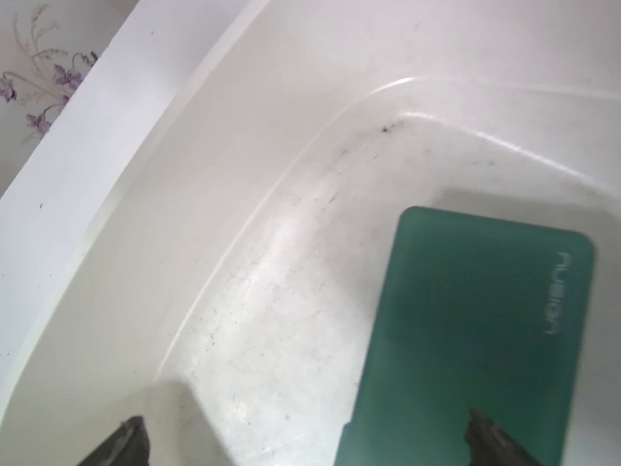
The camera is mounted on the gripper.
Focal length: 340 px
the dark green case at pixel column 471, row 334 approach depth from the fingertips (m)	0.036
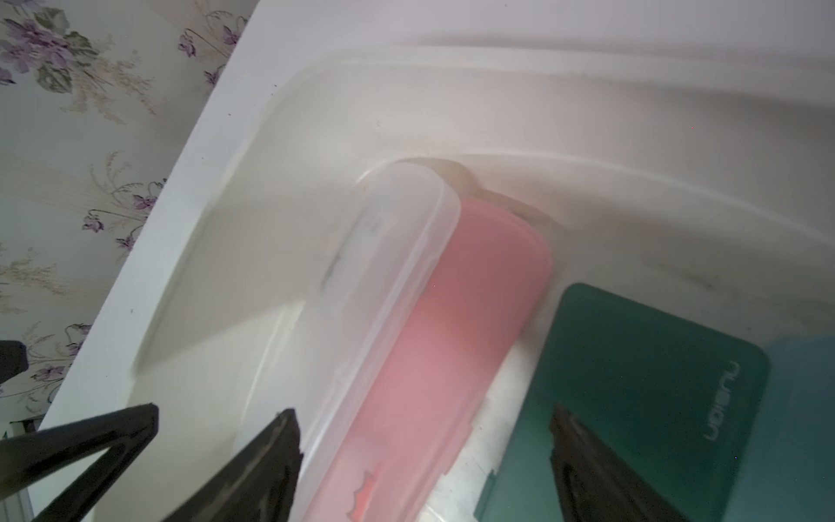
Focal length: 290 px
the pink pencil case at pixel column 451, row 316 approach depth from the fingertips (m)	0.078
